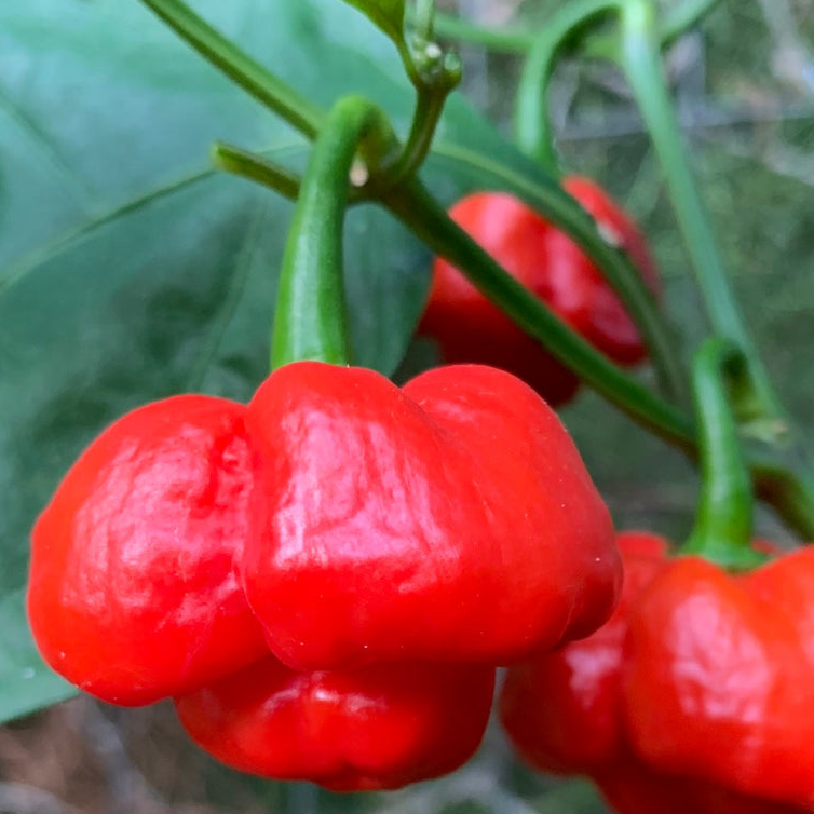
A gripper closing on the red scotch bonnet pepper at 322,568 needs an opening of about 4.2 cm.
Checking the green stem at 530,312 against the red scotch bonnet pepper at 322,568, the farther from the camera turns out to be the green stem.
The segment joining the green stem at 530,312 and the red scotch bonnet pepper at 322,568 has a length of 4.0 cm.
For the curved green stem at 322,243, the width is 0.4 cm.
